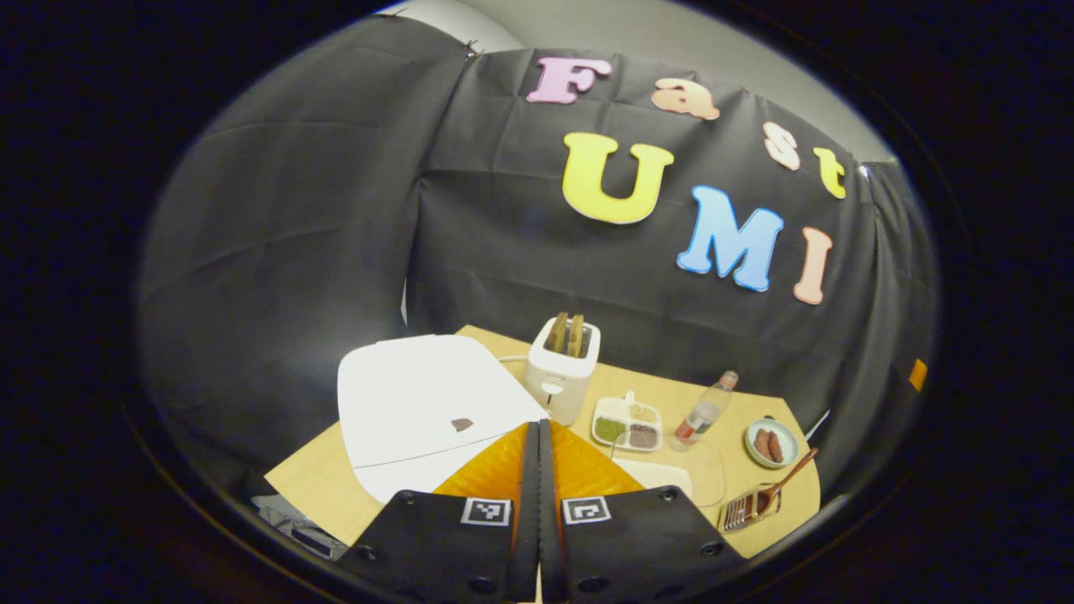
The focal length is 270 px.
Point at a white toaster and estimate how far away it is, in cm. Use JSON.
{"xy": [557, 372], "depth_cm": 49.3}
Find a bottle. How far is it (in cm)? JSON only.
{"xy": [714, 401], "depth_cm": 41.7}
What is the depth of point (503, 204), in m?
0.828
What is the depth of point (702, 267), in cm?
74.1
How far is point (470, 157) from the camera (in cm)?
79.0
